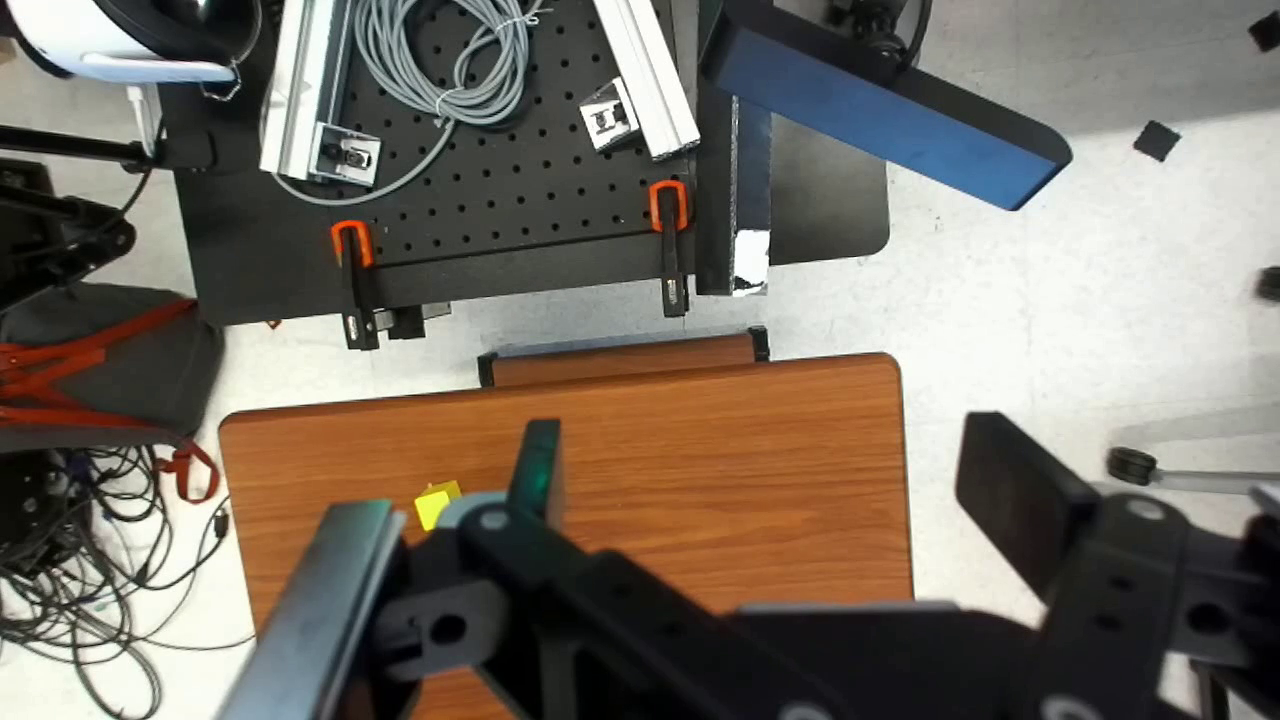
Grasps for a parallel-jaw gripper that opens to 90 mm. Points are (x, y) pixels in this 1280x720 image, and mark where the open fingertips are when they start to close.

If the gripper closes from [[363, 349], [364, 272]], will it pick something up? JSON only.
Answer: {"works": false, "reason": "finger_hits_object"}

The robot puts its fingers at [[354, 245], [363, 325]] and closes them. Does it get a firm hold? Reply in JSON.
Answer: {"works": false, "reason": "too_narrow"}

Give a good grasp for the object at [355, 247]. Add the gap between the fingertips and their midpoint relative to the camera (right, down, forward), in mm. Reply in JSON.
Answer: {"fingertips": [[327, 305], [390, 265]], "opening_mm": 67, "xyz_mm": [-235, -63, 615]}

